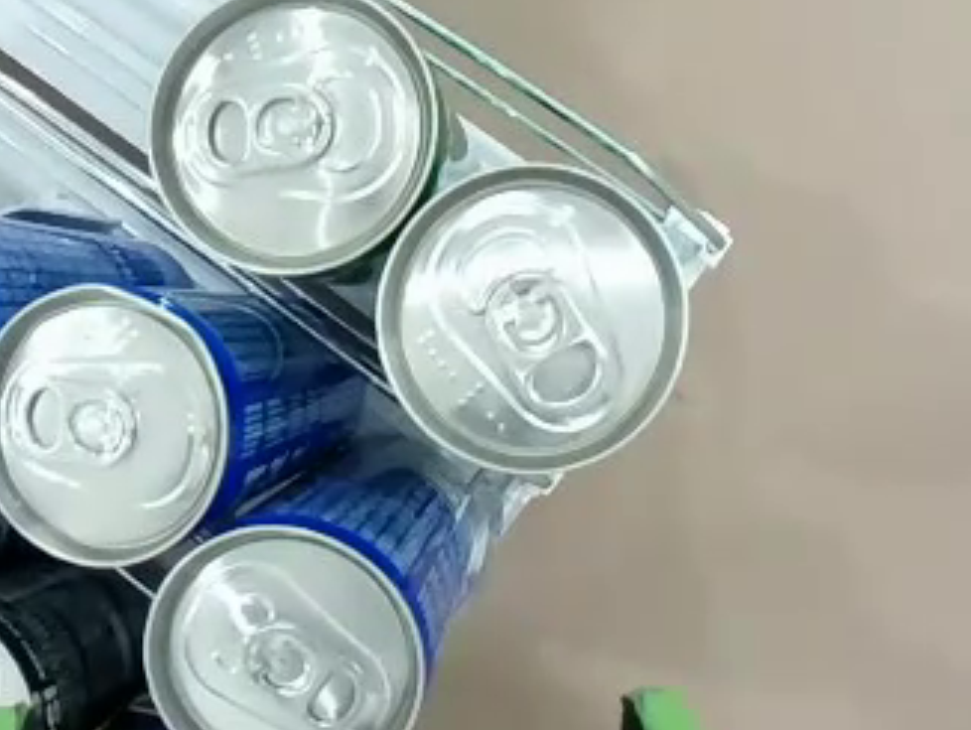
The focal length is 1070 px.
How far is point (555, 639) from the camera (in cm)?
32.0
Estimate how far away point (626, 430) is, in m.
0.17
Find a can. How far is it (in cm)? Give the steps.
Pixel: (135, 412)
Endpoints: (88, 288), (226, 518)
Size in the image = √((226 - 88)² + (518 - 288)²) = 268 px
Actual size ≈ 4.9 cm
Depth = focal length × actual size / size in the image = 1070 × 4.9 / 268 = 19.6 cm
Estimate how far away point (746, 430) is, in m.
0.30
